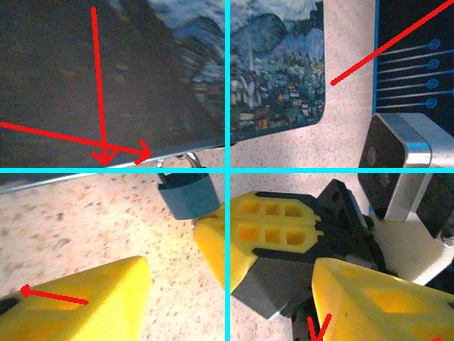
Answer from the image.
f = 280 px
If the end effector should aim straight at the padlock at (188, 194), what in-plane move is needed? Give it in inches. Left by 0.8 inches, up by 0.2 inches.
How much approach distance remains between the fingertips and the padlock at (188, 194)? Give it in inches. 1.6 inches.
